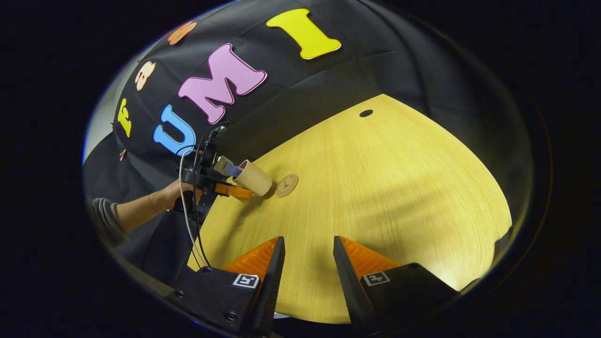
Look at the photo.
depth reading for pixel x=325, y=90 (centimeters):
53.6
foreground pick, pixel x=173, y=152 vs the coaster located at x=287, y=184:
coaster located at x=287, y=184
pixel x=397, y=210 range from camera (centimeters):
19.5
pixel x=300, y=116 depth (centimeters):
63.5
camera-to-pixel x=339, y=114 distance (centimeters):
61.1
